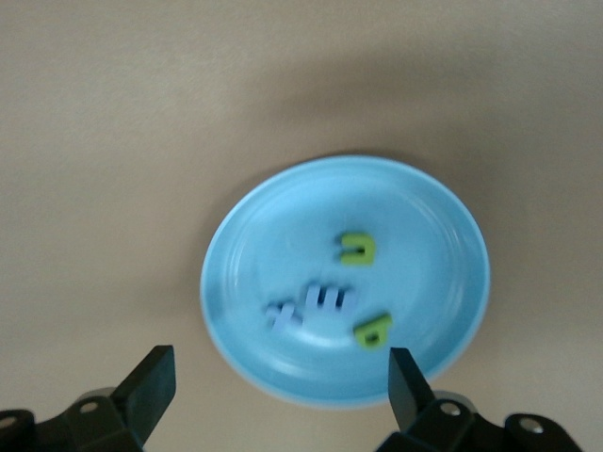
Is pixel (x=64, y=434) or pixel (x=126, y=330) the nearer one?
Pixel (x=64, y=434) is closer.
Please tell me the depth of pixel (x=337, y=393) as seen from the camera. I need it in inches.
Its depth is about 11.7 inches.
Camera distance of pixel (x=329, y=40) (inches)?
Roughly 8.7 inches from the viewpoint.
